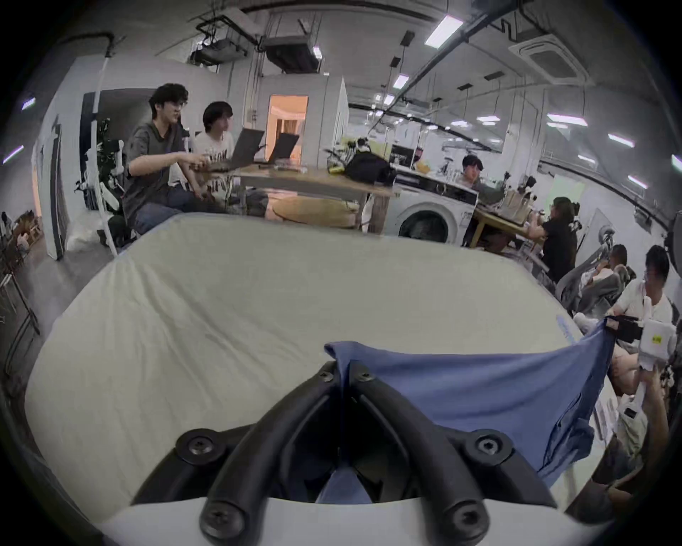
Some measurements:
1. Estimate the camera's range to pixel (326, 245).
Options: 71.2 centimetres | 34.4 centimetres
71.2 centimetres
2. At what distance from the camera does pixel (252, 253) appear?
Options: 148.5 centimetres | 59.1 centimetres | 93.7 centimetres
59.1 centimetres
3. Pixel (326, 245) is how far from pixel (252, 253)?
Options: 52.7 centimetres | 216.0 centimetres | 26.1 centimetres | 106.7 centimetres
26.1 centimetres
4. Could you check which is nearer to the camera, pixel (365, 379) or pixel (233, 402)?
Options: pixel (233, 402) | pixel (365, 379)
pixel (365, 379)
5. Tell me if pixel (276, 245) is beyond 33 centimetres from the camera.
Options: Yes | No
Yes
